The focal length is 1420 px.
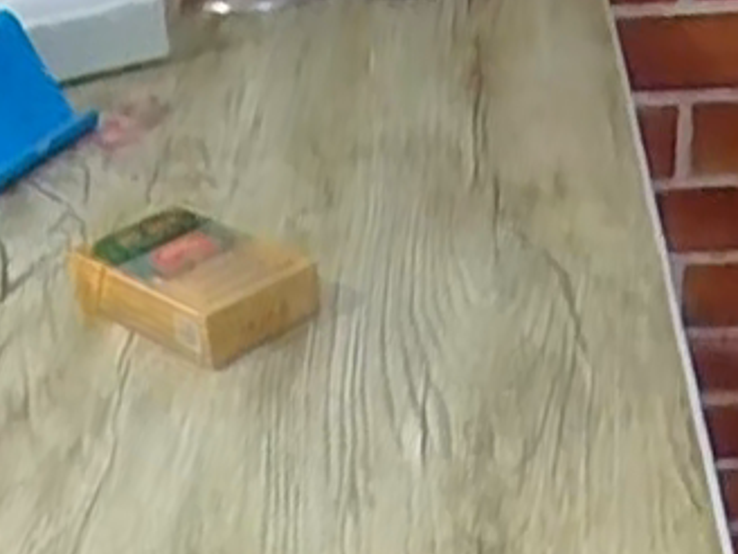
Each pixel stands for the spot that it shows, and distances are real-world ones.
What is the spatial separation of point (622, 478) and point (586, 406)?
0.172 feet

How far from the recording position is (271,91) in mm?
758

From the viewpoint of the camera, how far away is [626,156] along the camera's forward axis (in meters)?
0.66

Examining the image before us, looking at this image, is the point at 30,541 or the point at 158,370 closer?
the point at 30,541

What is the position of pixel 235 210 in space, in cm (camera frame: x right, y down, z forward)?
(-6.1, -3.0, 65.0)

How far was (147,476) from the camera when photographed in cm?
47.4

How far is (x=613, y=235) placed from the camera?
0.60 m

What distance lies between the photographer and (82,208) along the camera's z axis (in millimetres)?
665

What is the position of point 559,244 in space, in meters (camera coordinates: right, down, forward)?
(0.079, -0.013, 0.585)

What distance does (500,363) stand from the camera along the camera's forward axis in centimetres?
51.3

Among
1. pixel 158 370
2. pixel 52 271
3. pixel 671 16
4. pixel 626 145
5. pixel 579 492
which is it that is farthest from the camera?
pixel 671 16

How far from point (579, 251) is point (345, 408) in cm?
13.8

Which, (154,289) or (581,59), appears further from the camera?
(581,59)

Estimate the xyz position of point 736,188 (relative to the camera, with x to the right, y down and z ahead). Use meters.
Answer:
(0.293, -0.071, 1.121)

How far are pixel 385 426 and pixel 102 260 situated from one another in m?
0.15

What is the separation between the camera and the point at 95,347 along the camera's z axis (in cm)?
55.3

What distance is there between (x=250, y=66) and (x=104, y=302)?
28.1cm

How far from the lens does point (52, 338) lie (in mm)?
560

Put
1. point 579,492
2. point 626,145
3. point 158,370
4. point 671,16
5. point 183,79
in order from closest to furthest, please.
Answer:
1. point 579,492
2. point 158,370
3. point 626,145
4. point 183,79
5. point 671,16

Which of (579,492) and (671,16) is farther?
(671,16)

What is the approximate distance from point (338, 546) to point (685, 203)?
764mm

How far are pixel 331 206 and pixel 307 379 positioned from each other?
0.14 meters

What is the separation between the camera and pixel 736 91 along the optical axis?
109.0 cm
